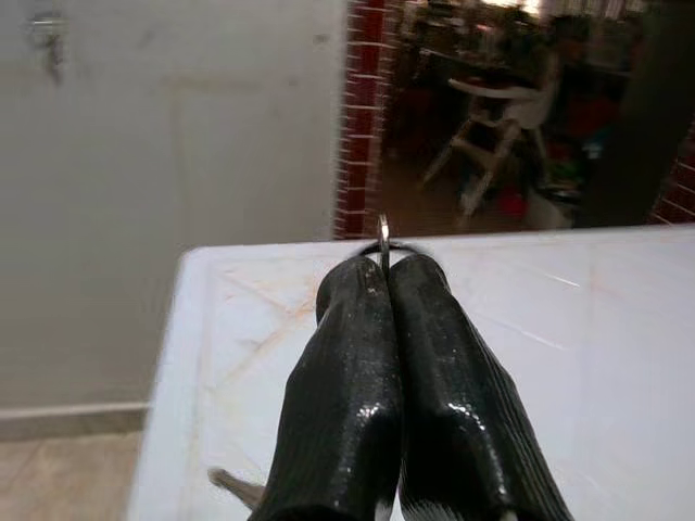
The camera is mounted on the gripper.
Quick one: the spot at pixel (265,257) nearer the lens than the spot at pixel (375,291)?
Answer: No
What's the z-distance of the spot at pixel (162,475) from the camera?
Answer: 0.234 meters
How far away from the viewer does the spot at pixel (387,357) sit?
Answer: 0.063 meters
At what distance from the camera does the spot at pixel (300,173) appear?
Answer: 0.843 meters
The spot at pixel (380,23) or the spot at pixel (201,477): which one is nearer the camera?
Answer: The spot at pixel (201,477)
